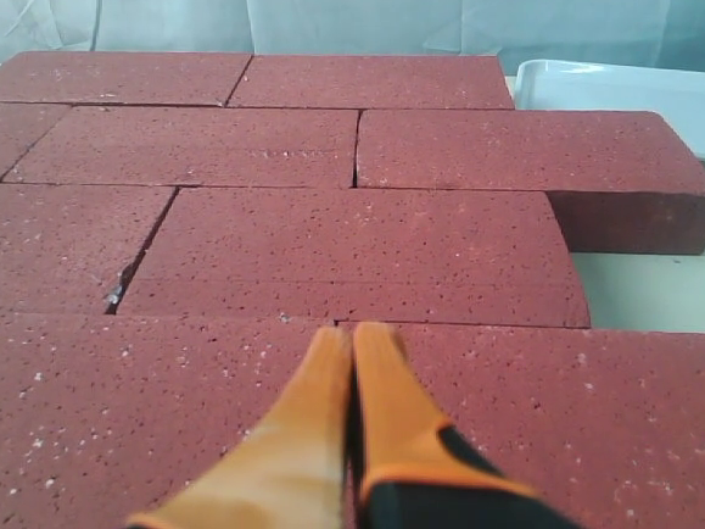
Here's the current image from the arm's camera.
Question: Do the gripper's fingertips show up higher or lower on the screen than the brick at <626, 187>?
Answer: lower

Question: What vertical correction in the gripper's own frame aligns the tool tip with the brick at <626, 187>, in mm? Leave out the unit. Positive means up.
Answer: -51

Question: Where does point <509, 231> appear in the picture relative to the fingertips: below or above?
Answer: above

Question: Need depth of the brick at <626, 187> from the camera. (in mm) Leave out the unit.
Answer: 391

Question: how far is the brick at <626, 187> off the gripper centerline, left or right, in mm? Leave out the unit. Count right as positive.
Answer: 177

